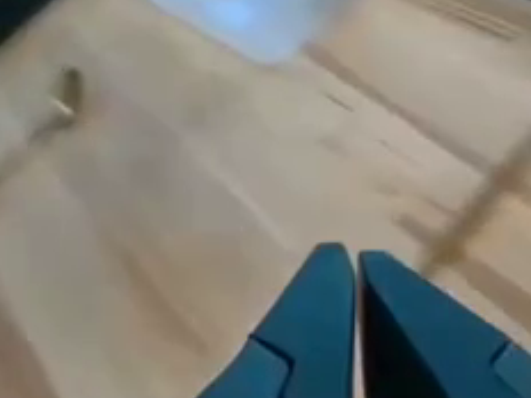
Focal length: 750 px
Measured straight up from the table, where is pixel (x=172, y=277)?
0.0 cm
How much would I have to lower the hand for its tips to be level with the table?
19.5 cm
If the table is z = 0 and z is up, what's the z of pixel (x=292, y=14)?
2.5 cm
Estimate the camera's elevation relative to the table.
28.8 cm
